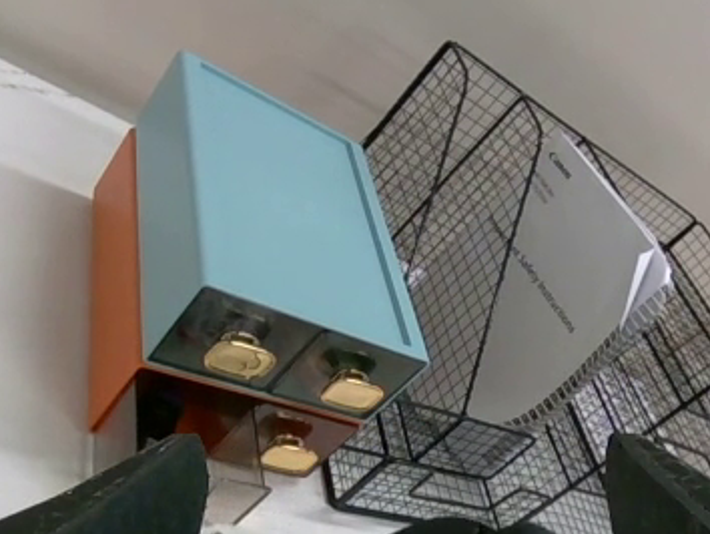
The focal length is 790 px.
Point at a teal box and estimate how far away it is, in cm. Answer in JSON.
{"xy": [271, 278], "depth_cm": 45.0}
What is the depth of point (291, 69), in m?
0.73
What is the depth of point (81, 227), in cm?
58.5
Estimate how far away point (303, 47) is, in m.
0.71
